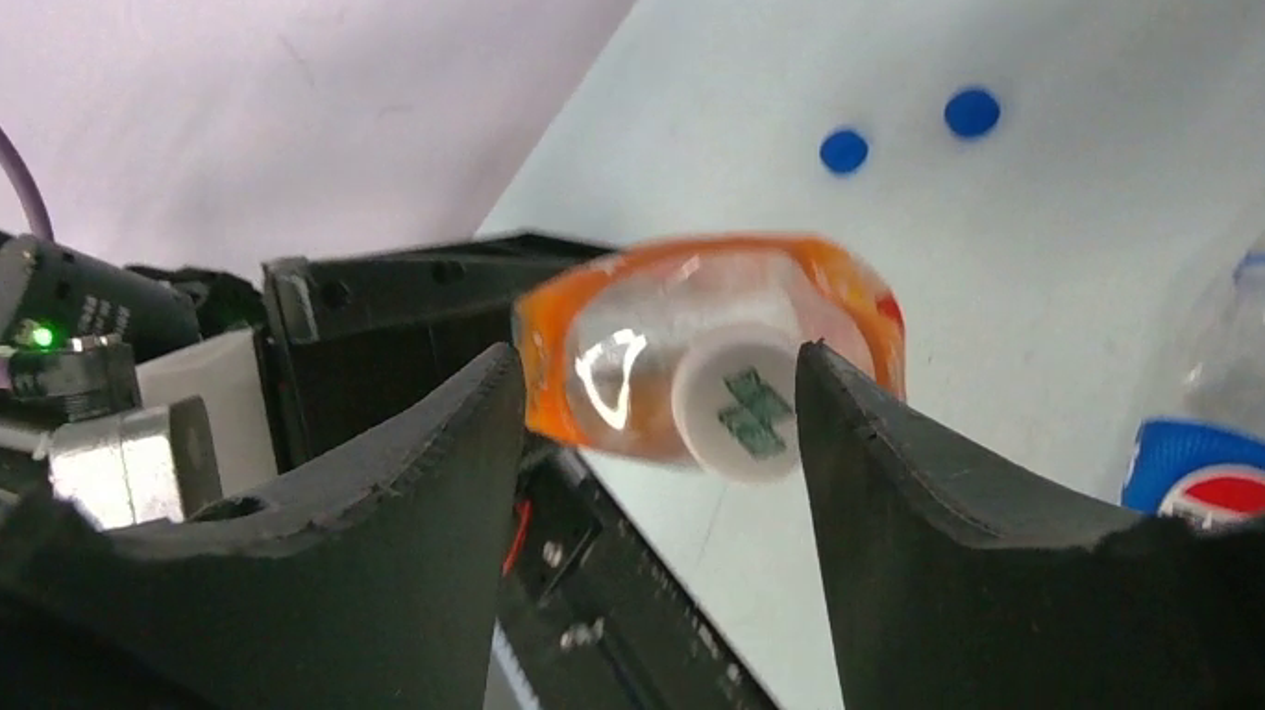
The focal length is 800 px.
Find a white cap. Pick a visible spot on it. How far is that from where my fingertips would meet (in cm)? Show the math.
Where the fingertips would meet: pixel (657, 363), depth ≈ 14.9 cm
White cap: pixel (733, 381), depth ≈ 16.8 cm
Forward = object depth - fingertip depth = 16.8 - 14.9 = 1.9 cm
Right of the fingertips ≈ 1.6 cm
Down from the fingertips ≈ 0.6 cm
Distance = √(forward² + right² + down²) = √(1.9² + 1.6² + 0.6²) = 2.6 cm
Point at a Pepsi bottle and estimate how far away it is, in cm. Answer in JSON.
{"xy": [1262, 413], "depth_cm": 32.7}
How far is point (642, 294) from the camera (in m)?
0.198
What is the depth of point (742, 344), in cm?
16.6
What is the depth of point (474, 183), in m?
0.823
